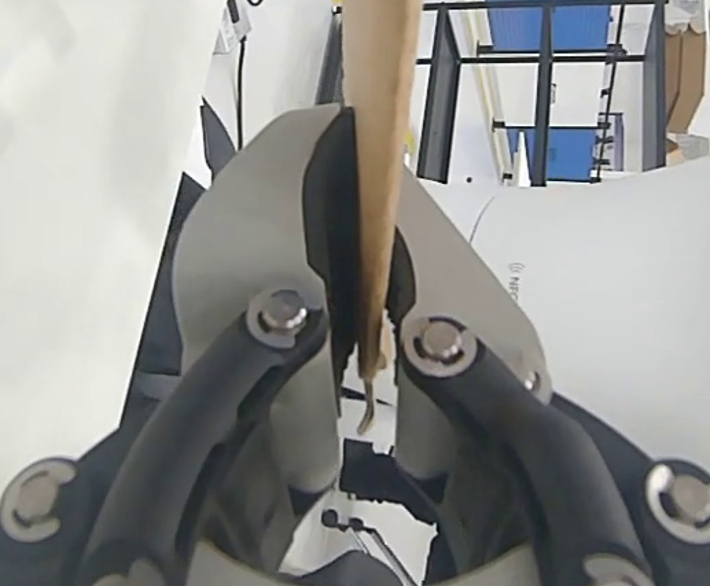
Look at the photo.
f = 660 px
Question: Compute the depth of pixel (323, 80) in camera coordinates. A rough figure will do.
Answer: 214cm

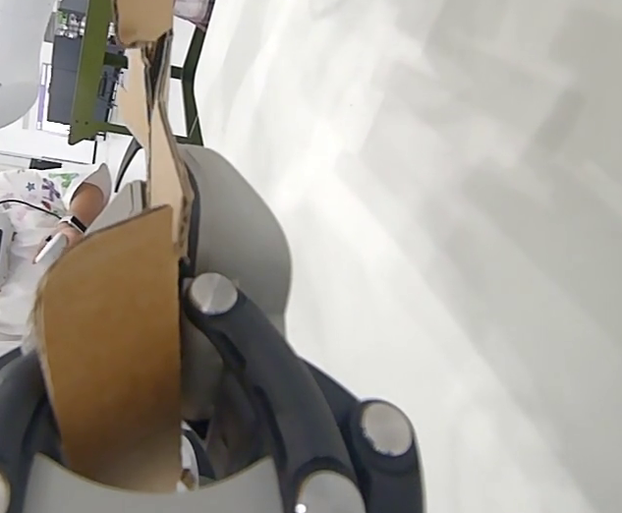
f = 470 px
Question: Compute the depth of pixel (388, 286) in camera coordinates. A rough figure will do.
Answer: 26cm

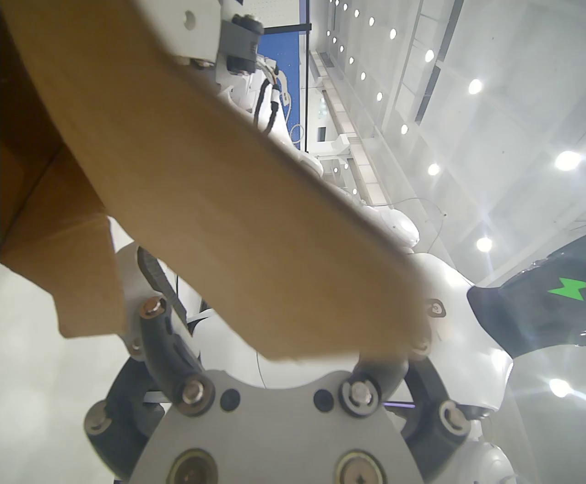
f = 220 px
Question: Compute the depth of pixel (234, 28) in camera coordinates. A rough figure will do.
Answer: 9cm

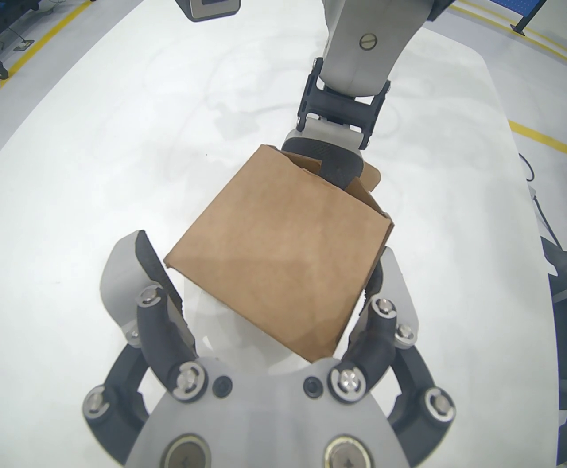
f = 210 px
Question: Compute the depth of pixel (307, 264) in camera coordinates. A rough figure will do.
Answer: 10cm

